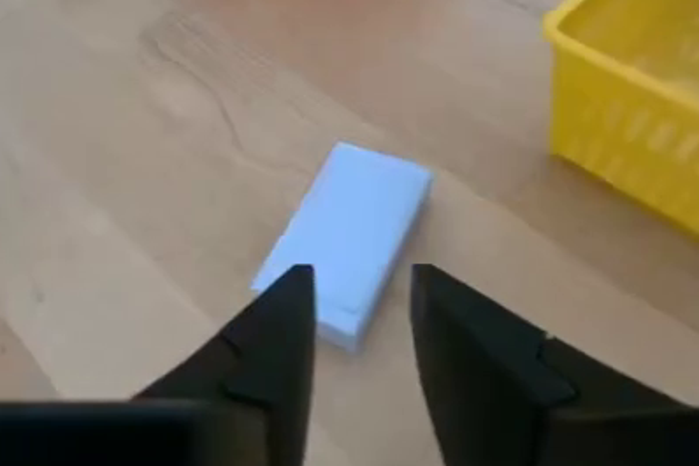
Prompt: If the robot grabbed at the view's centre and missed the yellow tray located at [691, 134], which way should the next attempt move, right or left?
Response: right

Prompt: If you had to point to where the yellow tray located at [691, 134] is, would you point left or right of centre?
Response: right

